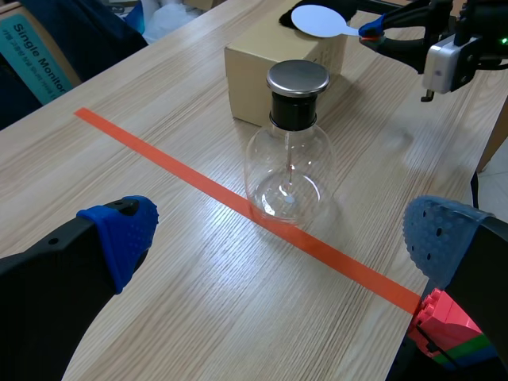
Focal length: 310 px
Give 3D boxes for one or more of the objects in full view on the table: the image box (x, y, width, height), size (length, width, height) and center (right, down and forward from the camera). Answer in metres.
1. glass carafe: [244, 60, 91, 164], [0.095, 0.054, 0.152], [0.037, -0.034, 0.295] m

